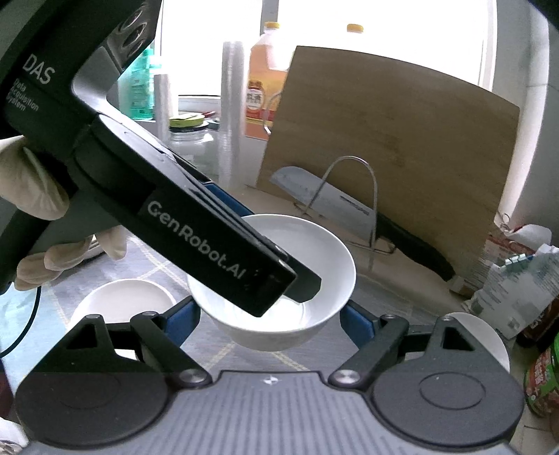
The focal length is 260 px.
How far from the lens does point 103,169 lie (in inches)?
2.36

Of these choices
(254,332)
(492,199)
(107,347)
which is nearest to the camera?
(107,347)

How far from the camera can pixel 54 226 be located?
86mm

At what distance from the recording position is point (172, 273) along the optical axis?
32.7 cm

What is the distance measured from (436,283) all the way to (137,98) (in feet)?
3.132

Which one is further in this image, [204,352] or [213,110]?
[213,110]

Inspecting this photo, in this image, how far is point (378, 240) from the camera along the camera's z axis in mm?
328

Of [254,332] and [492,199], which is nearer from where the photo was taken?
[254,332]

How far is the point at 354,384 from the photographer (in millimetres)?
52

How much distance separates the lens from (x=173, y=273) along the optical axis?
0.327 metres

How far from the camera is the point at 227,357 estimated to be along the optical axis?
0.238 meters

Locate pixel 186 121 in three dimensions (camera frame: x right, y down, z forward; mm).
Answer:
(-164, -230, 456)

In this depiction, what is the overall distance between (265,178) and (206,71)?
518 mm

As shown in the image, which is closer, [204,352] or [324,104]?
[204,352]

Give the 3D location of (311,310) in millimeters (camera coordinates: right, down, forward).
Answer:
(27, 46, 162)

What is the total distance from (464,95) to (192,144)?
47.9 cm

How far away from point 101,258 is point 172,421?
1.216ft

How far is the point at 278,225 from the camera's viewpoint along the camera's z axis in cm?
19.2

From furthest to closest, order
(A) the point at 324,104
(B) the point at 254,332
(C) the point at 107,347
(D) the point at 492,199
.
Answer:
(A) the point at 324,104 → (D) the point at 492,199 → (B) the point at 254,332 → (C) the point at 107,347

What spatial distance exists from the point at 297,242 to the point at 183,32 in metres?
0.847

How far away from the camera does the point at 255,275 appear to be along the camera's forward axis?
7.3 centimetres

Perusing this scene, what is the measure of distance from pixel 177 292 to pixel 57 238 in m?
0.221

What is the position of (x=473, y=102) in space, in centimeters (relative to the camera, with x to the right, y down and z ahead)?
(26.4, -17.8, 22.6)
